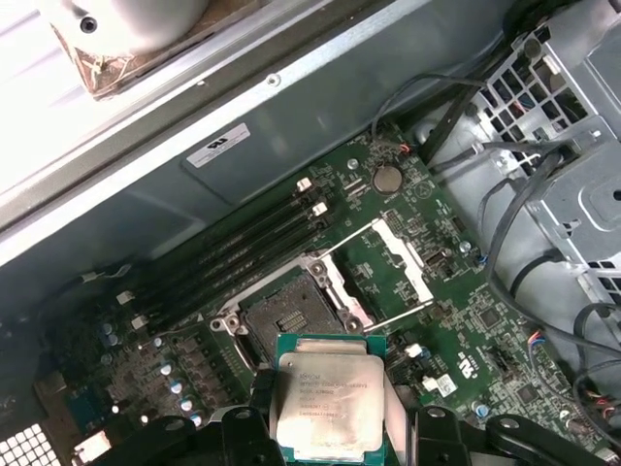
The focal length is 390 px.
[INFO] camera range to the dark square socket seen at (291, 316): 27.4 cm
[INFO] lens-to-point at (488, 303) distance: 27.5 cm
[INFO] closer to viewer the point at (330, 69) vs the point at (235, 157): the point at (330, 69)
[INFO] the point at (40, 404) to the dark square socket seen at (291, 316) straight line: 17.2 cm
